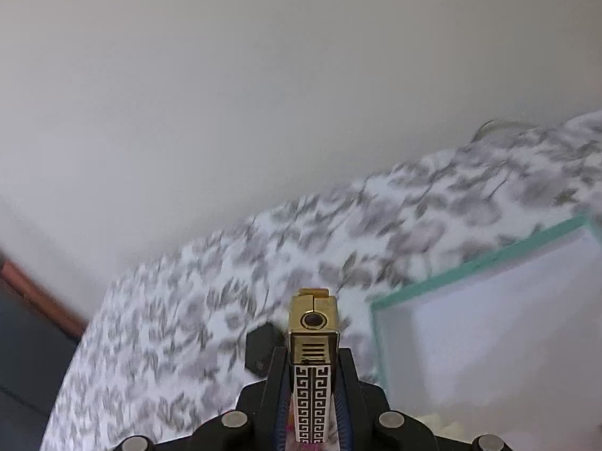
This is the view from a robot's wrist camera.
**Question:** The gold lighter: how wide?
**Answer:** 14 mm

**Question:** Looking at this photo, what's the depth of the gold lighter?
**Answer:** 104 mm

